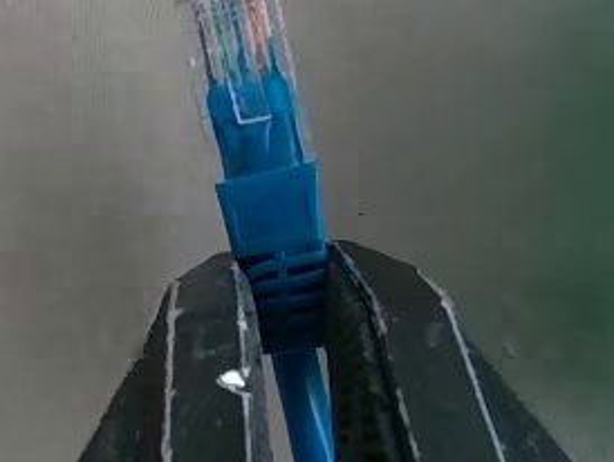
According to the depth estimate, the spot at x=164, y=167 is 5 inches from the camera.
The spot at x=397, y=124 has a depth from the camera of 5 inches.
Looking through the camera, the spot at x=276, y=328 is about 4 inches away.
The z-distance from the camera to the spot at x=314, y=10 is 5 inches.
